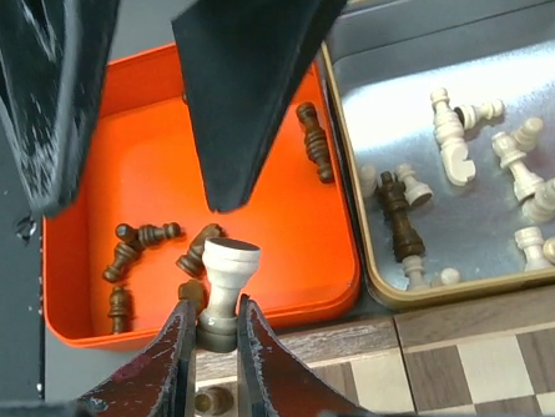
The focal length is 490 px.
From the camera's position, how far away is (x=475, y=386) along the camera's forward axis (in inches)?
10.07

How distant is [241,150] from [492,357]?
0.607 ft

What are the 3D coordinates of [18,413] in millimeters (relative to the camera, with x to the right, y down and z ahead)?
(-18, 14, 31)

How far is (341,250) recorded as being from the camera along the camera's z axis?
31.4 cm

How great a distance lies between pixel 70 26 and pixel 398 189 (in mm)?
240

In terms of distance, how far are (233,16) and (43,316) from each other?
26.9 centimetres

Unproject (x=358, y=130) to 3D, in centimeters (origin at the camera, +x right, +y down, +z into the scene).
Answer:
(5.3, -5.2, 34.0)

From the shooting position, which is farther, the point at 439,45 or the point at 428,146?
the point at 439,45

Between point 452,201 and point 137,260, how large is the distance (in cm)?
20.9

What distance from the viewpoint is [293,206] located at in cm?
32.9

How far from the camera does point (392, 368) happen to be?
26.5 cm

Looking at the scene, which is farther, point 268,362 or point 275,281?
point 275,281

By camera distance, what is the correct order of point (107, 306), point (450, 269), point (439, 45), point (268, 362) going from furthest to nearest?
point (439, 45)
point (107, 306)
point (450, 269)
point (268, 362)

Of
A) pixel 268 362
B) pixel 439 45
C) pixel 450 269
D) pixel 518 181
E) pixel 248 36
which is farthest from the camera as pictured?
pixel 439 45

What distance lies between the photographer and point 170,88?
362 millimetres

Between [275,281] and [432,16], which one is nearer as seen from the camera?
[275,281]

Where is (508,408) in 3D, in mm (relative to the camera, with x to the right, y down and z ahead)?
(117, 102, 250)

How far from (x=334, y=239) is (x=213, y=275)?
0.632 feet

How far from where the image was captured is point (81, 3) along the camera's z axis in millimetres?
96

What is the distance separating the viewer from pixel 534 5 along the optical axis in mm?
348

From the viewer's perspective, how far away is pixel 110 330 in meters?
0.319

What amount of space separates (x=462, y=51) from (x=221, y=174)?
0.804 feet

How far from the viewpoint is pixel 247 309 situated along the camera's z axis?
13.3 centimetres
